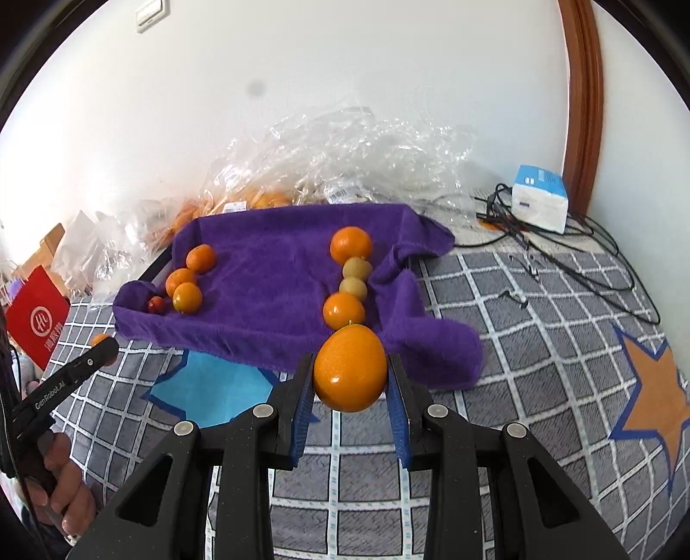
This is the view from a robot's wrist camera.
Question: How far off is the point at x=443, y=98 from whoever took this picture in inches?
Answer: 13.2

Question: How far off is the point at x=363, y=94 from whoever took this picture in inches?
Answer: 13.7

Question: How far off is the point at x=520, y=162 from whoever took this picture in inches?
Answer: 15.2

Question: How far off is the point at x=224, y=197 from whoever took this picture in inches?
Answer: 15.5

